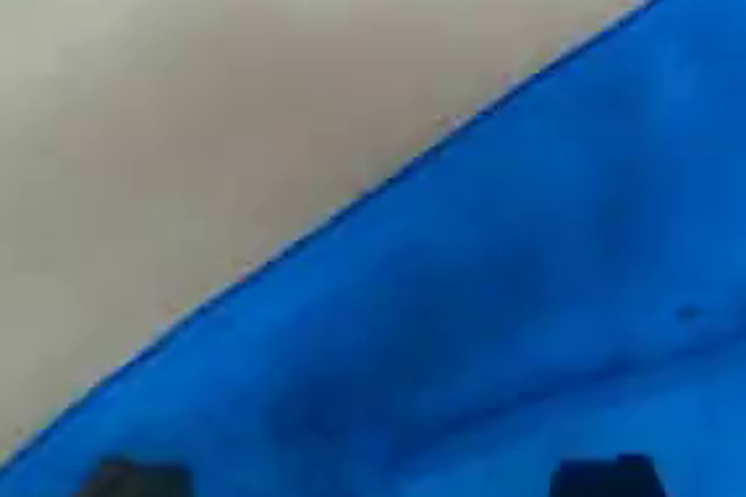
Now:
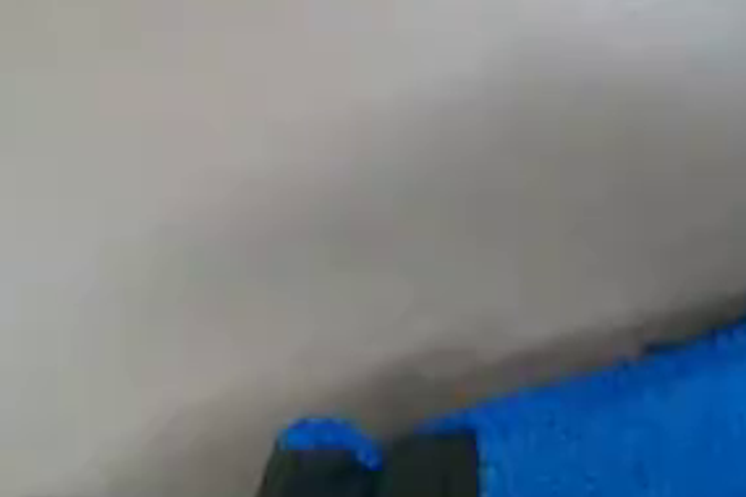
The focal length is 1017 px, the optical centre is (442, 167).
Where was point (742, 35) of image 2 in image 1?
out of view
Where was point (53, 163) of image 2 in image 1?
out of view
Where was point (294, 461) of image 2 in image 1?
on the gripper
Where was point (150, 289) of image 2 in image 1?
out of view
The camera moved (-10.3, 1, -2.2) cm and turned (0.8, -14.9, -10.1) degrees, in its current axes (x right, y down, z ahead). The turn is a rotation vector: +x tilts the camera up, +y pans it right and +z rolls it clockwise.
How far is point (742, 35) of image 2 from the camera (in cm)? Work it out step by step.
Match in image 1: out of view, so can't triangulate
Depth: about 21.8 cm
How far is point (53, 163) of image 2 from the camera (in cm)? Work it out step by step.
Match in image 1: out of view, so can't triangulate
Depth: about 25.2 cm
